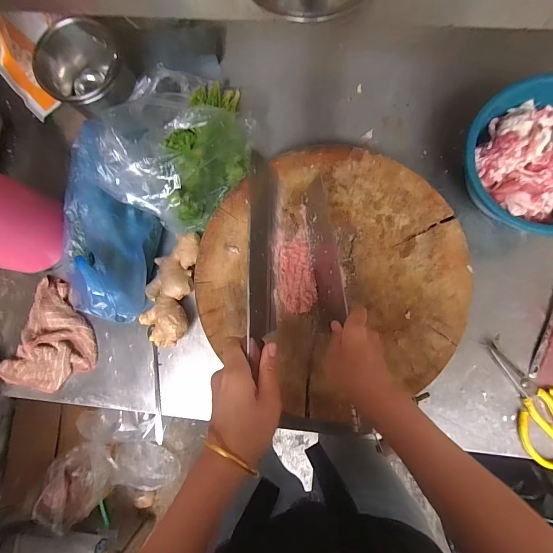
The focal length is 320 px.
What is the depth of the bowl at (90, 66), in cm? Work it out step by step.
Edge pixels: (55, 23), (103, 110)
Physical size: about 16.2 cm
Apparent size = sqrt((103 - 55)^2 + (110 - 23)^2) = 99 px
Depth = focal length * physical size / apparent size = 320 * 16.2 / 99 = 52.4 cm
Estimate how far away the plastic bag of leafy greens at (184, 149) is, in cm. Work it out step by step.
Edge pixels: (174, 71), (174, 233)
Physical size: about 25.8 cm
Apparent size = 233 - 71 = 162 px
Depth = focal length * physical size / apparent size = 320 * 25.8 / 162 = 51.0 cm
